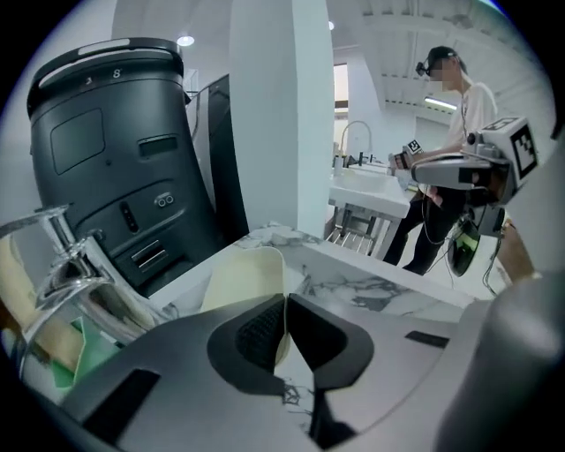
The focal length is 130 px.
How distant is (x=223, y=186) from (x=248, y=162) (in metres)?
0.333

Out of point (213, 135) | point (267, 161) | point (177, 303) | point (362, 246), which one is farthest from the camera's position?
point (362, 246)

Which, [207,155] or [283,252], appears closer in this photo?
[283,252]

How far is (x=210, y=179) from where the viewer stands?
2.172 ft

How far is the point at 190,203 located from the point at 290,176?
0.356 m

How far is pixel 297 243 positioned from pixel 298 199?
0.476 ft

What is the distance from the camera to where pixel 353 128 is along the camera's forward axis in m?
3.434

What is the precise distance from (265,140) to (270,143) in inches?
0.76

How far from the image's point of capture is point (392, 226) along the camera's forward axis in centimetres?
39.9

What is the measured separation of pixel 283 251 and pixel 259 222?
0.269 meters

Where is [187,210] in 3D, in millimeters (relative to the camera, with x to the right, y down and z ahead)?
(-327, -58, 395)

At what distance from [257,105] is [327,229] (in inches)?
44.34

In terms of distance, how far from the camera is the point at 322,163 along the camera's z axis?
0.353 metres

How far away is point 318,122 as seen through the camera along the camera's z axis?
0.270m

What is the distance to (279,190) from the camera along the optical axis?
0.332 metres

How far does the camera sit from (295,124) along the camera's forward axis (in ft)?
0.740

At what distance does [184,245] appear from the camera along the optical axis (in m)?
0.402

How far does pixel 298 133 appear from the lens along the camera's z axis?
234 mm

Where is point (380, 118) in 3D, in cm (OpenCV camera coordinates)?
(257.6, -289.5, 247.7)

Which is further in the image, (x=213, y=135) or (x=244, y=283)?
(x=213, y=135)

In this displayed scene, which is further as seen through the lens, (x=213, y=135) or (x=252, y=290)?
(x=213, y=135)

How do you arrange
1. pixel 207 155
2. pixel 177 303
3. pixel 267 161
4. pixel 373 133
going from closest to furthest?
pixel 177 303 < pixel 267 161 < pixel 207 155 < pixel 373 133

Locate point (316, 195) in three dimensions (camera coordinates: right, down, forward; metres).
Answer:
(0.097, -0.095, 0.384)
